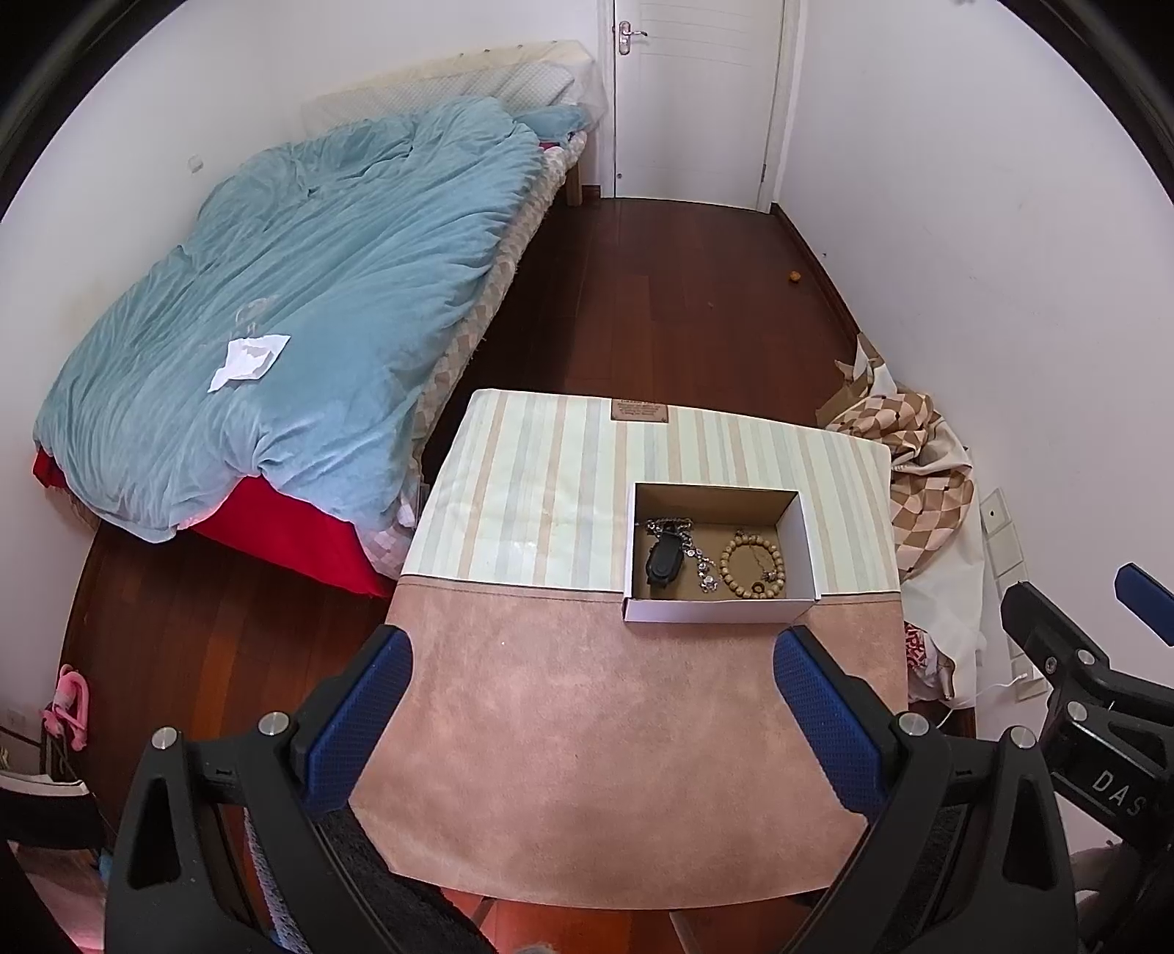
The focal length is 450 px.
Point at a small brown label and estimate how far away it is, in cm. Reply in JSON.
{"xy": [646, 412], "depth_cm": 58.2}
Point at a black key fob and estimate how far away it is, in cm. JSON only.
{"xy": [666, 555], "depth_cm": 41.4}
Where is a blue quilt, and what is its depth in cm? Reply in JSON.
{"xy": [356, 243], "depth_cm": 66.3}
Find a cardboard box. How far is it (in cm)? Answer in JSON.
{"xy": [776, 514], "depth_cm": 46.3}
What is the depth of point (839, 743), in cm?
7.0
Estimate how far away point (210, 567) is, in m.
0.917
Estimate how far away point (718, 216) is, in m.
1.949
